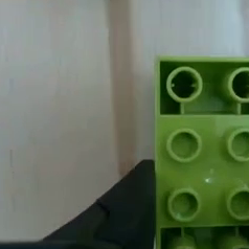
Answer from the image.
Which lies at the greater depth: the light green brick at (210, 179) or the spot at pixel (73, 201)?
spot at pixel (73, 201)

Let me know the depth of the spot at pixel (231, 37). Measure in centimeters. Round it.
11

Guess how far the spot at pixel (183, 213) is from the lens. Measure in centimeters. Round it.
9

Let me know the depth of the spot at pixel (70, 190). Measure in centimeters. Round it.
12

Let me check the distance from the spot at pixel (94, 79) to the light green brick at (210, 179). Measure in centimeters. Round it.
5

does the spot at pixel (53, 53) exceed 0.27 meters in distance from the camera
no

